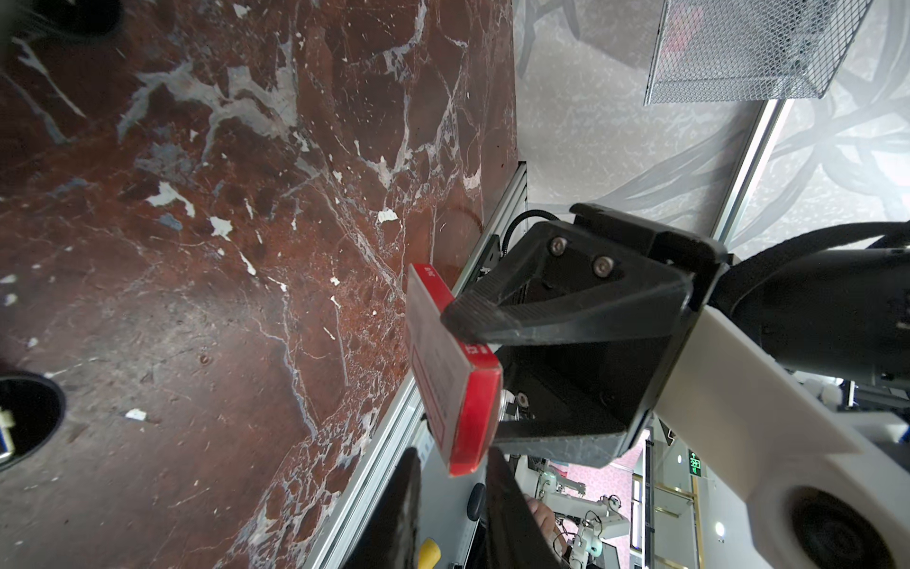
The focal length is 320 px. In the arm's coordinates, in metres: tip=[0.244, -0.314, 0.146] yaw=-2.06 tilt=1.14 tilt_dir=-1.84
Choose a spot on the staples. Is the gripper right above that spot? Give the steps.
Staples: at (439, 364)
Going straight down, the gripper lands at: (185, 366)
Gap right in the image ≈ 0.011 m
Gap up in the image ≈ 0.023 m
Image right, in the arm's axes = (cos(yaw), sin(yaw)) = (cos(-2.06), sin(-2.06)) = (-0.470, -0.883)
Image up, in the arm's axes = (-sin(yaw), cos(yaw)) = (0.883, -0.470)
Move = gap right × image right + gap up × image up = 0.011 × (-0.470, -0.883) + 0.023 × (0.883, -0.470) = (0.015, -0.021) m
Target = tip + move = (0.244, -0.314) + (0.015, -0.021) = (0.259, -0.335) m
Distance to move = √(0.015² + (-0.021)²) = 0.026 m
Lined up (within 0.02 m)? 0.026 ≥ 0.02, so no
